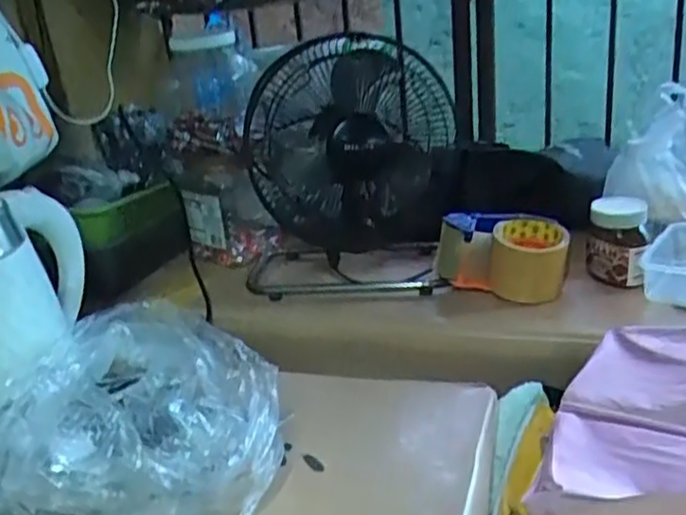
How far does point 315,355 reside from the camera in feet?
3.006

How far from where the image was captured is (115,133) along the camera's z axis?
1.082 meters

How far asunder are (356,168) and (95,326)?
0.402 metres

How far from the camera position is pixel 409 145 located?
101.0cm

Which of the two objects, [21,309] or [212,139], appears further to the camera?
[212,139]

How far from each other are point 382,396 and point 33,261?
377 millimetres

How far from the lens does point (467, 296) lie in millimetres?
911

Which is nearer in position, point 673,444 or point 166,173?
point 673,444

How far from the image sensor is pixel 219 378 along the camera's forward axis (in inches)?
25.16

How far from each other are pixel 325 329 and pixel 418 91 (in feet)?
1.110

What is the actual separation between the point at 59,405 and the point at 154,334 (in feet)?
0.575

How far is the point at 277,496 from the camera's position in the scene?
56.5 cm

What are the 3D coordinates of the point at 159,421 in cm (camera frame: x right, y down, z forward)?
(-15.1, 13.5, 58.4)

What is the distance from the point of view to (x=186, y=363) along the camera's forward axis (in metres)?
0.660

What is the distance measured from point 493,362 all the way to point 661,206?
33.0cm

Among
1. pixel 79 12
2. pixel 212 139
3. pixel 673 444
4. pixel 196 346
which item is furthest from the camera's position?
pixel 79 12

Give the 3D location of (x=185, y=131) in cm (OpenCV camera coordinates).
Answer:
(-22.4, -18.0, 101.3)

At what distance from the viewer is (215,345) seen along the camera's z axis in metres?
0.654

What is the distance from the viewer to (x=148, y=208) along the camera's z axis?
1.038 meters

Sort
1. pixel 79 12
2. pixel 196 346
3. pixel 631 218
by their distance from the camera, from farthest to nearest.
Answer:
pixel 79 12, pixel 631 218, pixel 196 346

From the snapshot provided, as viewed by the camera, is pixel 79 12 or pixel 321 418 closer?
pixel 321 418

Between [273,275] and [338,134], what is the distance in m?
0.223

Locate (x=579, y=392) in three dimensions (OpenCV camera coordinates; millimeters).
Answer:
(220, 125, 662)
